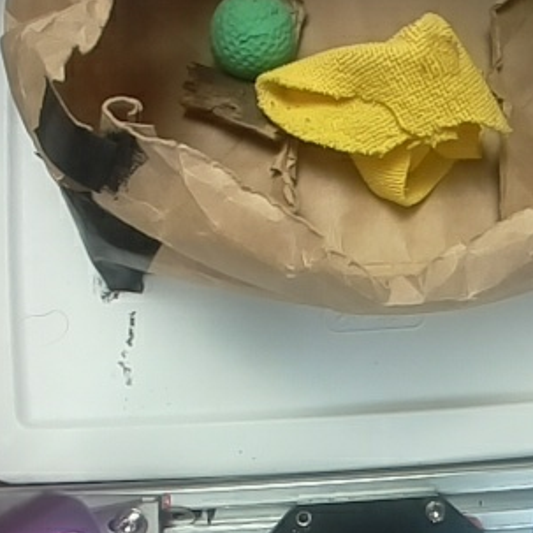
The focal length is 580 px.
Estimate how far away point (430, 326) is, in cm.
27.6
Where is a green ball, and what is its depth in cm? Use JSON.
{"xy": [254, 34], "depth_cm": 25.3}
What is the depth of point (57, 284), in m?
0.286
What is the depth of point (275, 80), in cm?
25.3
